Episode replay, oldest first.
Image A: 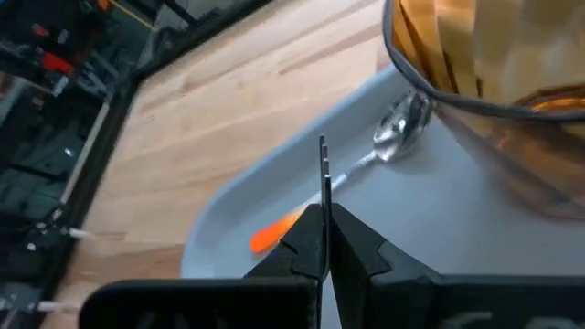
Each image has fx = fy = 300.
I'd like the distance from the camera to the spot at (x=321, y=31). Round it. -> about 31 cm
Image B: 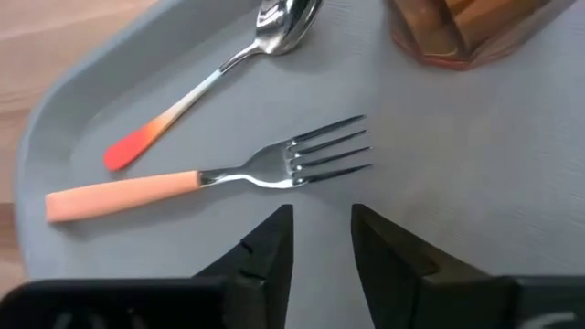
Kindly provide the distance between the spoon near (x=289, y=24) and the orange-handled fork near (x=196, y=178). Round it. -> about 9 cm
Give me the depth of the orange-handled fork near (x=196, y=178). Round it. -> about 16 cm
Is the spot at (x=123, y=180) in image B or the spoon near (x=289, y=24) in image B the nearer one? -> the spoon near (x=289, y=24) in image B
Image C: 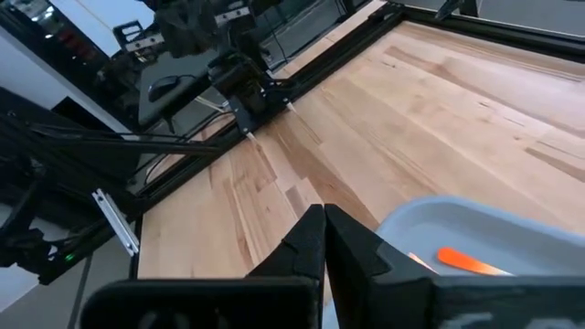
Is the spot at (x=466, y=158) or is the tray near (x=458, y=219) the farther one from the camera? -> the spot at (x=466, y=158)
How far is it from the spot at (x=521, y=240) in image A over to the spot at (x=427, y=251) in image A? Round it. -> about 4 cm
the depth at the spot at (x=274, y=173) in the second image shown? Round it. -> about 16 cm
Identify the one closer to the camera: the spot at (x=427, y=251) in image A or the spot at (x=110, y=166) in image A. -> the spot at (x=427, y=251) in image A
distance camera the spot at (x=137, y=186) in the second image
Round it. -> about 17 cm
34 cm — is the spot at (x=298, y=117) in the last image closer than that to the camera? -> no
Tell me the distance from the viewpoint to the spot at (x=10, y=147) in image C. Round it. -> about 50 cm
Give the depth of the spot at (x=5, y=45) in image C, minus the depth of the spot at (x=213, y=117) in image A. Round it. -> 201 cm
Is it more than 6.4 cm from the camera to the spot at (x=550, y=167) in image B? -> yes
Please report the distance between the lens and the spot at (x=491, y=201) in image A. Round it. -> about 16 cm
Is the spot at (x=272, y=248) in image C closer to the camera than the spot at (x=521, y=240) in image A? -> no
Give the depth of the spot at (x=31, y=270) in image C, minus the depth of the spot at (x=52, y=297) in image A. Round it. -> 21 cm
